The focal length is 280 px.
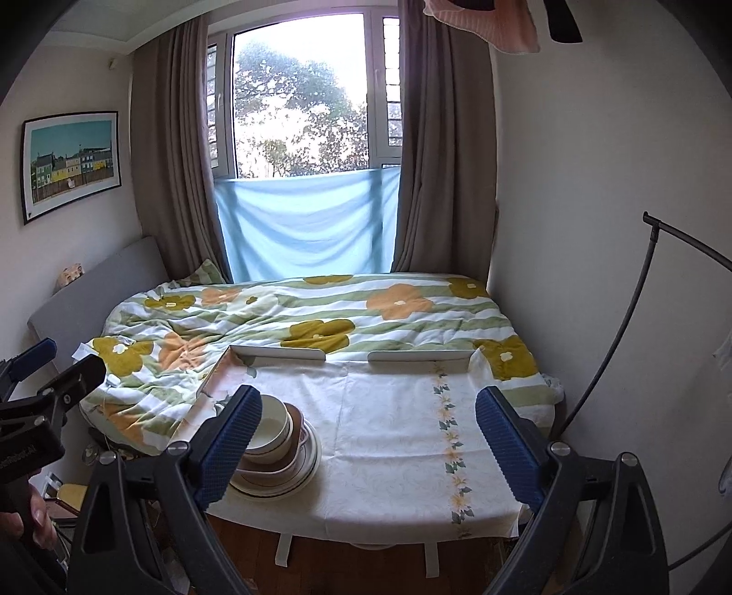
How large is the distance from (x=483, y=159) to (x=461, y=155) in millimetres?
117

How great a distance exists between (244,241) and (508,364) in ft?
5.06

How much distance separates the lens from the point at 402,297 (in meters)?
1.24

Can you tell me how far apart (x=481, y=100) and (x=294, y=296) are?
4.487 ft

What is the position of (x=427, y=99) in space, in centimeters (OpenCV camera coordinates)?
(31.1, -106.6, 109.9)

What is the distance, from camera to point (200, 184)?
4.300 ft

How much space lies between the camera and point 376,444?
17.75 inches

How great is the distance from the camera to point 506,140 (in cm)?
104.0

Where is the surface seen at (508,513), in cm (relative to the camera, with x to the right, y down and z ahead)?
(21.4, 30.2, 30.0)

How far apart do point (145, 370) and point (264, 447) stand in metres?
0.79

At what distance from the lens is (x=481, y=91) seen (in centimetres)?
101.4

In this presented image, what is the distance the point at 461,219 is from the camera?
137.3 centimetres

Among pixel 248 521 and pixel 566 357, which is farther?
pixel 566 357

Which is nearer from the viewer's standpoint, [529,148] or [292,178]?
[529,148]

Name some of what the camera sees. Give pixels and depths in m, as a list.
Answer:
- pale flowered cloth (389, 435): 0.467 m

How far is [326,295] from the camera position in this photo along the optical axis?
128.2 centimetres

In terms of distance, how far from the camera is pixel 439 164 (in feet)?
4.13

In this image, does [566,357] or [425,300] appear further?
[425,300]
